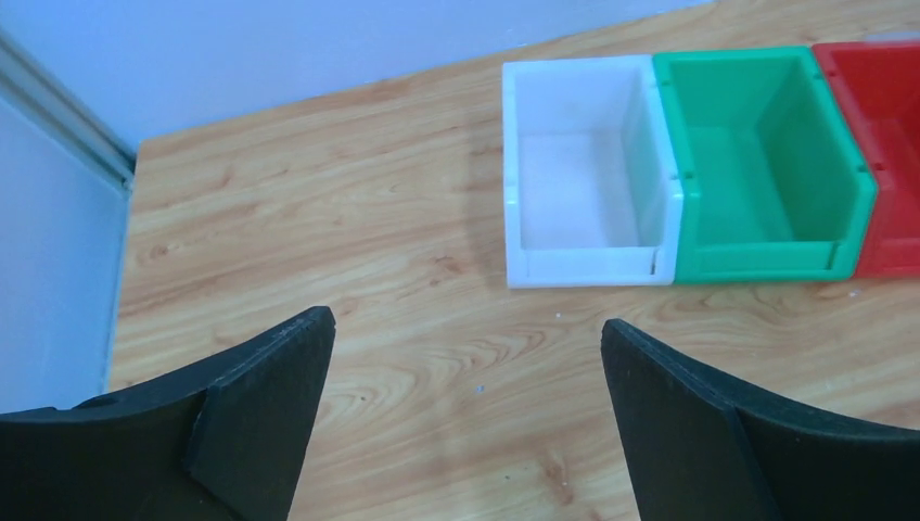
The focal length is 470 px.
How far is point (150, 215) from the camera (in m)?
0.448
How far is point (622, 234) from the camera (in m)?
0.390
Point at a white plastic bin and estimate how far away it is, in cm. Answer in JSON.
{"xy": [592, 183], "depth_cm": 41.7}
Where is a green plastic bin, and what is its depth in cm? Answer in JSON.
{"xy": [777, 181], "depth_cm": 39.4}
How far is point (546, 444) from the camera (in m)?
0.321
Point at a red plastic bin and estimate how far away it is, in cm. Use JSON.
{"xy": [870, 70], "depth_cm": 37.3}
